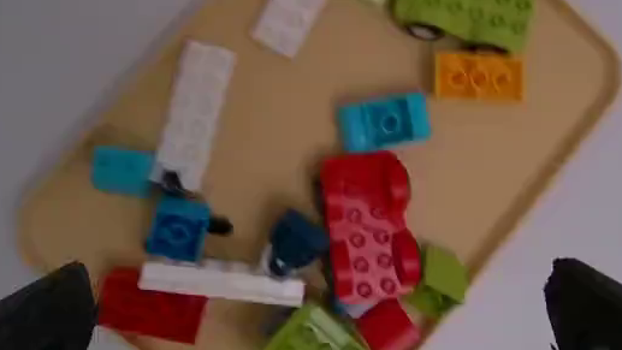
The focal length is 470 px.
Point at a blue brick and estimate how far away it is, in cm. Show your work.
Pixel: (385, 122)
Endpoints: (338, 132), (427, 114)
Size in pixels = sqrt((427 - 338)^2 + (132 - 114)^2) = 91 px
Real size ≈ 6.2 cm
Distance from the camera = focal length * real size / size in pixels = 470 * 6.2 / 91 = 32.0 cm
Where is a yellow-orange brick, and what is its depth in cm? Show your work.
Pixel: (478, 76)
Endpoints: (477, 99), (480, 54)
Size in pixels = sqrt((480 - 477)^2 + (99 - 54)^2) = 45 px
Real size ≈ 3.1 cm
Distance from the camera = focal length * real size / size in pixels = 470 * 3.1 / 45 = 32.4 cm
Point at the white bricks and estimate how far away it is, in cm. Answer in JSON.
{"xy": [193, 112], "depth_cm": 31.4}
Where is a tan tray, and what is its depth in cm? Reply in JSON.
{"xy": [267, 94], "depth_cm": 32.6}
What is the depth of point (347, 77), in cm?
33.2
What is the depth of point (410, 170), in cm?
33.8
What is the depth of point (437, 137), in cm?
34.1
